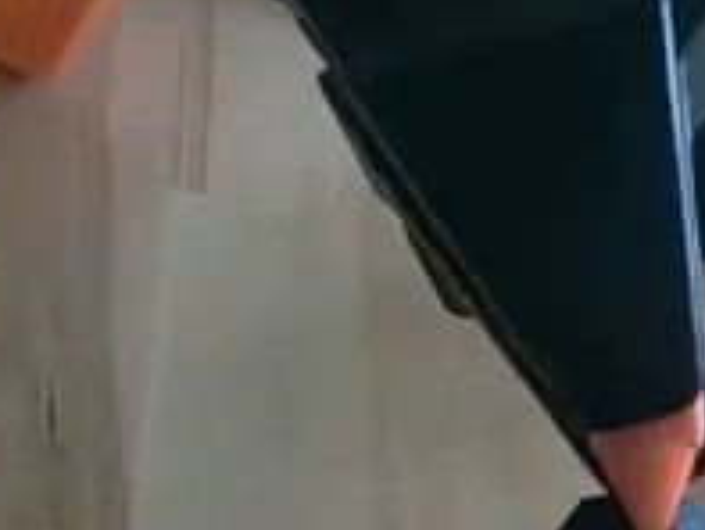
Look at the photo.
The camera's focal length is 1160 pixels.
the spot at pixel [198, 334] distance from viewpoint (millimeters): 330
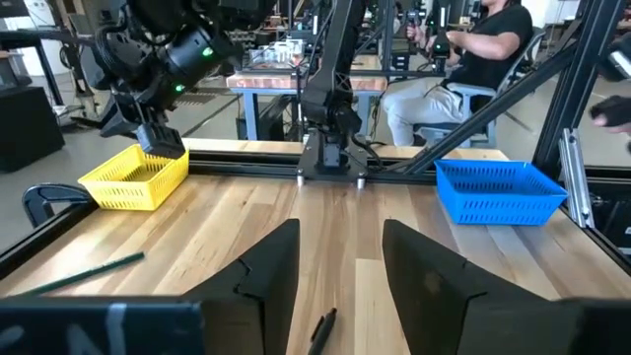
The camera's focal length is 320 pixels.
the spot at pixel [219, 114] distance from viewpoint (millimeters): 3730
